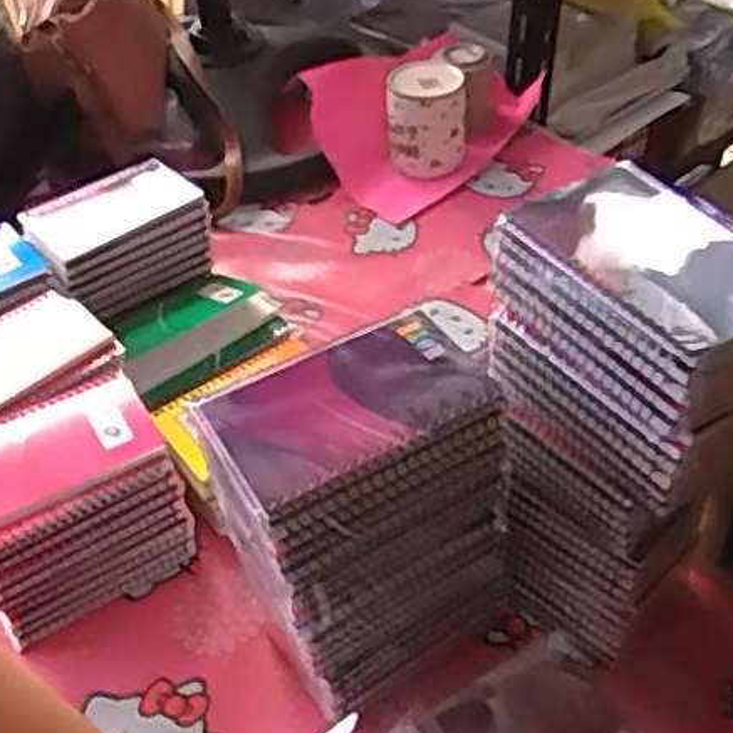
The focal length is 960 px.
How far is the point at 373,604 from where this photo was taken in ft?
1.718

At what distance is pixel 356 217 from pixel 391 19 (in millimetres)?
545

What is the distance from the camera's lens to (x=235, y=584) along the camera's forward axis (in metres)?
0.663

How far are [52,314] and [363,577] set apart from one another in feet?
1.114

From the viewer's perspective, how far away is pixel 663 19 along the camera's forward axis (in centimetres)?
131.9

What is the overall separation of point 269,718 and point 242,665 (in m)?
0.044

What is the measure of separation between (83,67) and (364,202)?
308 mm

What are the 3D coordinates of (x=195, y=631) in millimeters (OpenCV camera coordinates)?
(-114, 177, 645)

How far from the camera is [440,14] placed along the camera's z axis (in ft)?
4.523

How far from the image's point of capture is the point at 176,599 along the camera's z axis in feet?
2.169

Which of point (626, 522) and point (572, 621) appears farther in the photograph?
point (572, 621)

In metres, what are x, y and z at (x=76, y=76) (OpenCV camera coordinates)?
(-0.283, -0.283, 0.942)

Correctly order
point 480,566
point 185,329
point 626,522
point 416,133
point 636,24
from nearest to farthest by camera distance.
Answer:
point 626,522 < point 480,566 < point 185,329 < point 416,133 < point 636,24

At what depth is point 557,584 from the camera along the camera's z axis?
1.990 ft

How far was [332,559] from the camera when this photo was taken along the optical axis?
0.466 m

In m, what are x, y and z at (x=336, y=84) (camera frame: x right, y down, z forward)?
(-0.032, -0.300, 1.025)

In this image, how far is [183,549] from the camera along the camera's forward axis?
2.206ft

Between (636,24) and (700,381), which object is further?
(636,24)

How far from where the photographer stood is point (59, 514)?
0.583 m

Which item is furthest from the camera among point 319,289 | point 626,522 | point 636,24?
point 636,24

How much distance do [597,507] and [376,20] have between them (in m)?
1.037

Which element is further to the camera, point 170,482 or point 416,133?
point 416,133

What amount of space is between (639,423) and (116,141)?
714 millimetres
